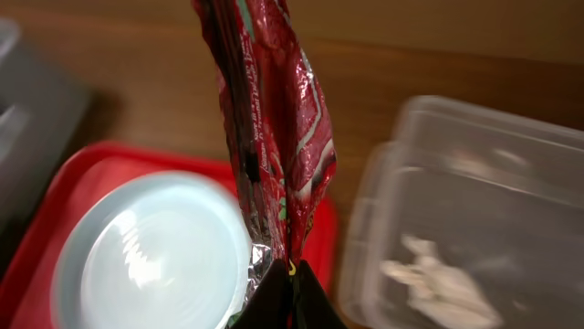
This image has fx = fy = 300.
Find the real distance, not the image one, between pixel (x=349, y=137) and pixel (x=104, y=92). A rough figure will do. 301 millimeters
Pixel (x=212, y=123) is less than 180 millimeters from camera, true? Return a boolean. false
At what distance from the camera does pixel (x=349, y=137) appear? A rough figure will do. 334 millimeters
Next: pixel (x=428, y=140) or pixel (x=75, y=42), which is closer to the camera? pixel (x=428, y=140)
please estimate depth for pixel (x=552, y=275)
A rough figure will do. 277 millimeters
